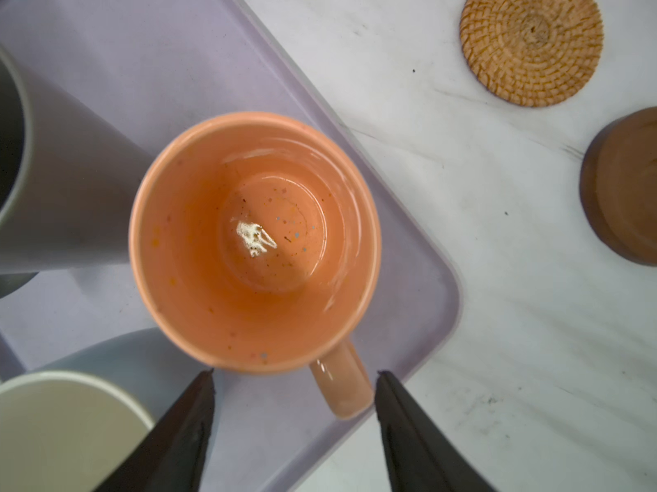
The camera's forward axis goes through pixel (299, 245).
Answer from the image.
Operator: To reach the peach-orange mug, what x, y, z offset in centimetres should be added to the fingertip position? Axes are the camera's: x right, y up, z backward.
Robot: (-2.5, 5.2, -7.6)
